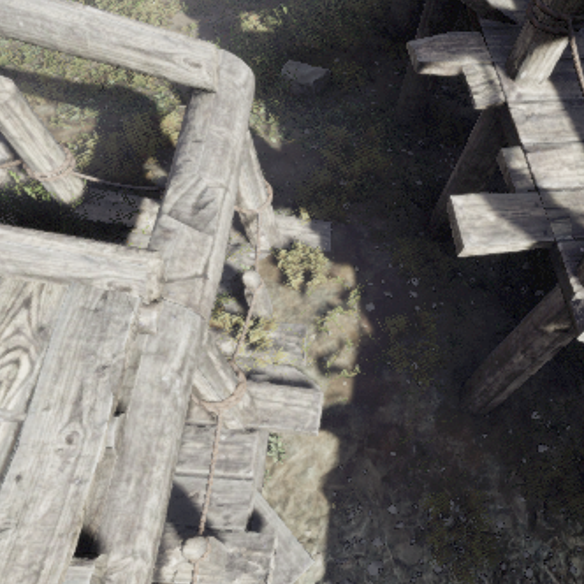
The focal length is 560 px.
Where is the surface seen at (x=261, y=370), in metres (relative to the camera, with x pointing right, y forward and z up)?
(-0.31, 6.51, -0.91)

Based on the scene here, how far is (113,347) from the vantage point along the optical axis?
3532mm

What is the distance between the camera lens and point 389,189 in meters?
7.86

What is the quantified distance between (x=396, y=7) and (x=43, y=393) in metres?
8.93

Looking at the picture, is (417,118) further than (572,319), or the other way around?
(417,118)

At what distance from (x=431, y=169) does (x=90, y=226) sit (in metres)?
4.66

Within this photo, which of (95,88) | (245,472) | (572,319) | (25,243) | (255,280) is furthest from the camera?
(95,88)

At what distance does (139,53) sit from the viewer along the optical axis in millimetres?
5053

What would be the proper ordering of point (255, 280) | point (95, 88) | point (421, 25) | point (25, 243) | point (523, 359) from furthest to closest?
1. point (95, 88)
2. point (421, 25)
3. point (255, 280)
4. point (523, 359)
5. point (25, 243)

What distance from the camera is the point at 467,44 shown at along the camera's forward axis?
548cm

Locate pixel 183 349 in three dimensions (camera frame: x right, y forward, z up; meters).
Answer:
(-0.72, 4.04, -0.41)

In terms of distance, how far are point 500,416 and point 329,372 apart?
6.86ft

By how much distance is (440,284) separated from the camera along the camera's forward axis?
6.96 m

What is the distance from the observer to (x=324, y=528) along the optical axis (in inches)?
245

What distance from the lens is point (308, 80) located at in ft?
30.1

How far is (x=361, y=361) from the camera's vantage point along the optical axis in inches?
259

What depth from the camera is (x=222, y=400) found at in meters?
5.26

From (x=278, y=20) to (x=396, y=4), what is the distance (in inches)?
80.5

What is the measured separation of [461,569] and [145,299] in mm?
4736

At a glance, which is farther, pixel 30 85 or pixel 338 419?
pixel 30 85

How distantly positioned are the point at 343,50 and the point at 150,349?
7.93m

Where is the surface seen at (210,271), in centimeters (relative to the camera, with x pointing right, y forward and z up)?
(-60, 448, 14)
